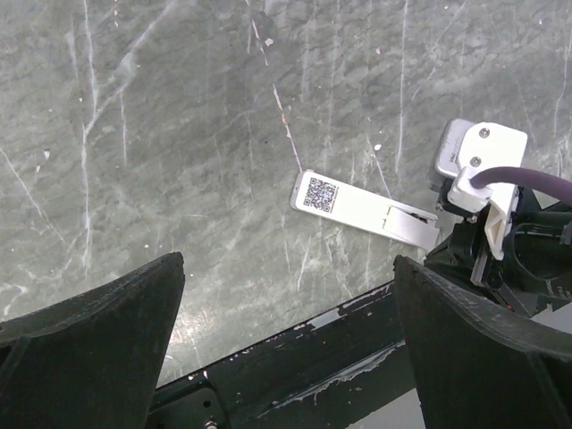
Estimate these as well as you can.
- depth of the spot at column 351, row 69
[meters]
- About 0.371 meters.
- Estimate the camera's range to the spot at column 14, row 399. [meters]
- The depth is 0.066 meters.
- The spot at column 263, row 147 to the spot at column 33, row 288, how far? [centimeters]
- My estimate is 21.5 centimeters.
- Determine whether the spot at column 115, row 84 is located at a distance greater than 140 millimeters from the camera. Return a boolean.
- true
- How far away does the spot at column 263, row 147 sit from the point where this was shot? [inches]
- It's about 13.8 inches away.
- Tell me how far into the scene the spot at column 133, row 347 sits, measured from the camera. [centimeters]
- 10.9 centimeters or so.
